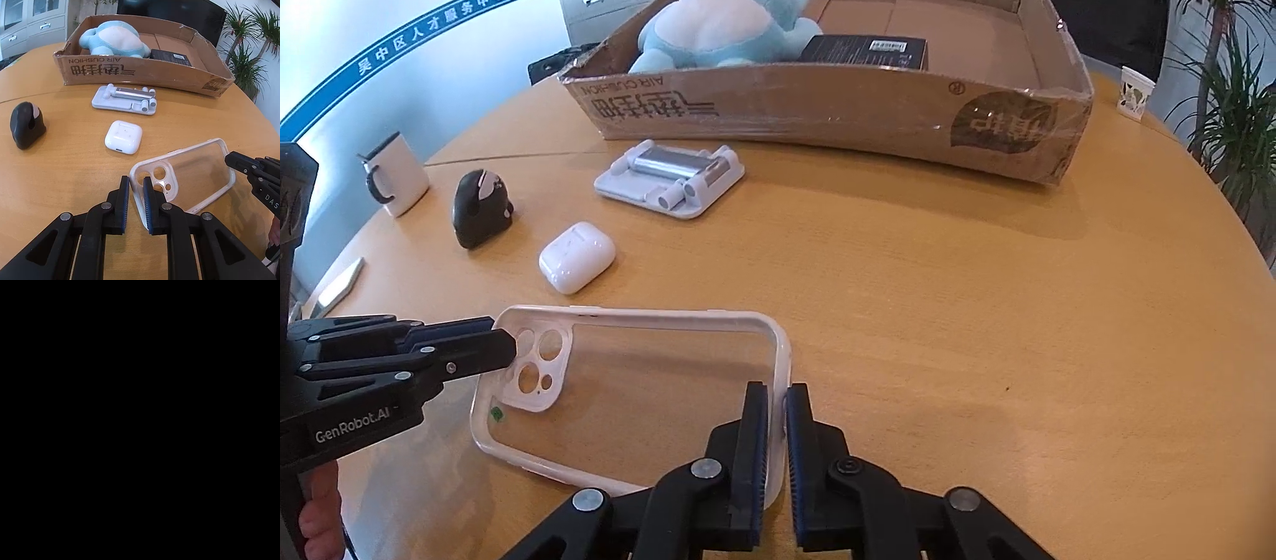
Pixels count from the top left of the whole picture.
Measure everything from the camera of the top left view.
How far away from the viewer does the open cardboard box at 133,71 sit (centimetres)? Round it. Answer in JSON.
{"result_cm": 24}
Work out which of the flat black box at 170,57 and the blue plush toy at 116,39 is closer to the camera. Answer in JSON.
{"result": "blue plush toy"}
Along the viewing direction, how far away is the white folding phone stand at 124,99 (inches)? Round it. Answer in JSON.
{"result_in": 8}
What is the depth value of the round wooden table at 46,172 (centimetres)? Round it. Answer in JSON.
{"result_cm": 13}
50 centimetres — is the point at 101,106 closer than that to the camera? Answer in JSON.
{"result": true}
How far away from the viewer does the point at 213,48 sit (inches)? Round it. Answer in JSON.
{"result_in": 13}
